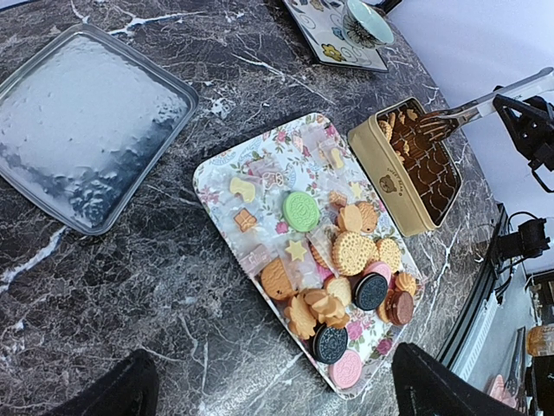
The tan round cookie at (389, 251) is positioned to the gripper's right.
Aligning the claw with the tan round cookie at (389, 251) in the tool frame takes 15 centimetres right and 11 centimetres down.
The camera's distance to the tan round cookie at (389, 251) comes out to 36 centimetres.
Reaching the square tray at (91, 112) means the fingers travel 17 centimetres left, 7 centimetres up and 19 centimetres forward.
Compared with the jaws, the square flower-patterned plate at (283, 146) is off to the right.
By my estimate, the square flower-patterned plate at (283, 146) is 34 centimetres from the camera.
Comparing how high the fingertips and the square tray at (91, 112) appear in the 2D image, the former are lower.
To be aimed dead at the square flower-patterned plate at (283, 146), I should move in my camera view up.
